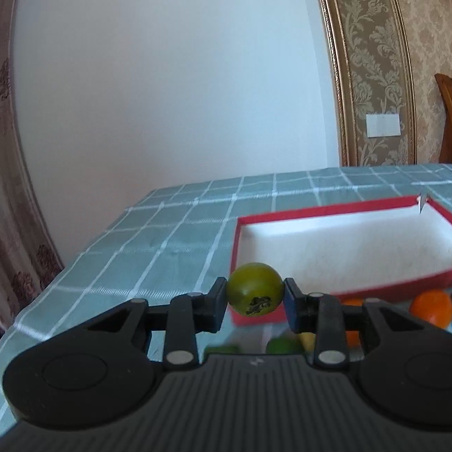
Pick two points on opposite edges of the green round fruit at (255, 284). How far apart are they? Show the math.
True size ≈ 2.9 cm
Edge pixels: (255, 262), (255, 316)
Apparent size = 316 - 262 = 54 px
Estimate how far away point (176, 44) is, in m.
0.718
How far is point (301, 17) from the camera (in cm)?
75.3
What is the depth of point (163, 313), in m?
0.091
